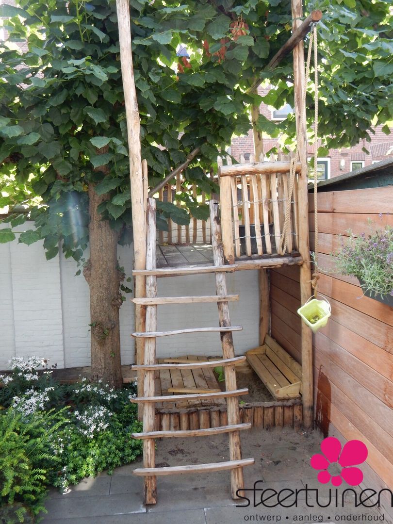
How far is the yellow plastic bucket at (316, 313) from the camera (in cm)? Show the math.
Edge pixels: (304, 323), (329, 302)
True size ≈ 22.4 cm
Apparent size = sqrt((329 - 304)^2 + (323 - 302)^2) = 33 px
Focal length ≈ 420 px
Depth = focal length * true size / apparent size = 420 * 22.4 / 33 = 285.1 cm
